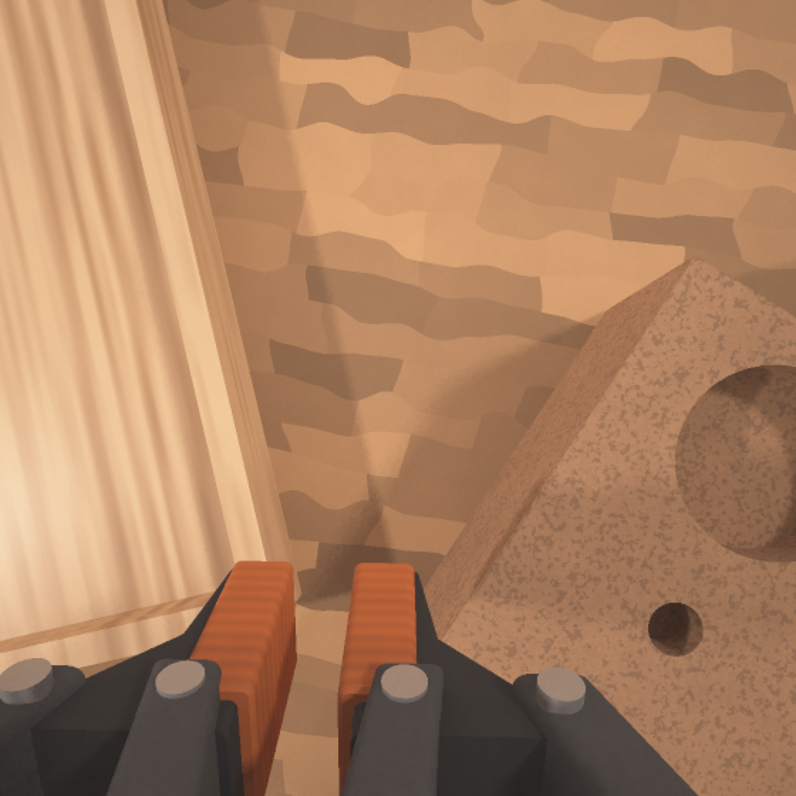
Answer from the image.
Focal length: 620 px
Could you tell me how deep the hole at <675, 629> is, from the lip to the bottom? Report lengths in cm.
1.0
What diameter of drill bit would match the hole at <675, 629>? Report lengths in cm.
0.9
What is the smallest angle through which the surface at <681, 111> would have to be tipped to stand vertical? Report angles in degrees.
90
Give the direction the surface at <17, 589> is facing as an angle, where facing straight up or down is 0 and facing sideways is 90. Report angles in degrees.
0
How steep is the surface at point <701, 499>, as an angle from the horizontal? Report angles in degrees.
0
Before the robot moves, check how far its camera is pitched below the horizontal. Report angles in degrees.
86
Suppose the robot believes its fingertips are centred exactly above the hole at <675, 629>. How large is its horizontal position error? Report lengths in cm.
5.6
